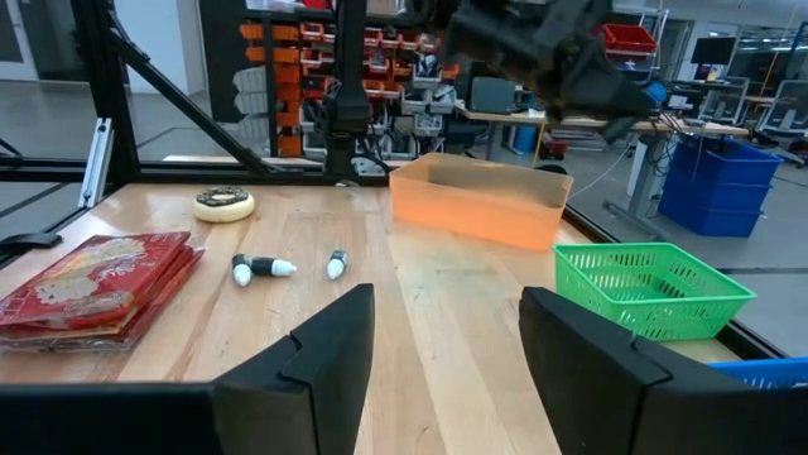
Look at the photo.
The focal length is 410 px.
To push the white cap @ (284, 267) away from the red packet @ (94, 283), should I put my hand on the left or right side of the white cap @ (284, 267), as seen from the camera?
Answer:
left
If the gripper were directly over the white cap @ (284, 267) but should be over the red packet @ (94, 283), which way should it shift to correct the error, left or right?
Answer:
left
